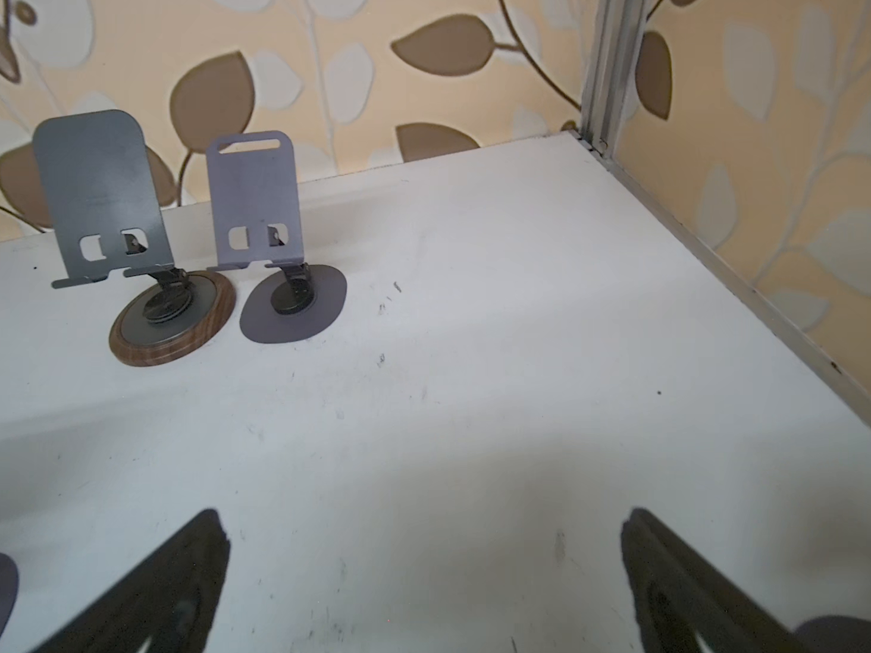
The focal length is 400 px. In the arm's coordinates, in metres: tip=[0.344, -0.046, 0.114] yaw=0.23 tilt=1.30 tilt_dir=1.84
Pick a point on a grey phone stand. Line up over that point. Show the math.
Grey phone stand: pixel (293, 305)
Spot straight below the gripper: (449, 637)
Gap right in the picture ~ -0.108 m
Gap up in the picture ~ 0.189 m
Picture right, in the arm's axes = (cos(yaw), sin(yaw)) = (cos(0.23), sin(0.23)) = (0.974, 0.228)
Picture up, in the arm's axes = (-sin(yaw), cos(yaw)) = (-0.228, 0.974)
Move = gap right * picture right + gap up * picture up = -0.108 * (0.974, 0.228) + 0.189 * (-0.228, 0.974) = (-0.148, 0.159) m
Target = tip + move = (0.344, -0.046) + (-0.148, 0.159) = (0.196, 0.113) m
Length of the move = sqrt((-0.148)**2 + 0.159**2) = 0.217 m
Lined up before the move (within 0.02 m)? 0.217 >= 0.02, so no
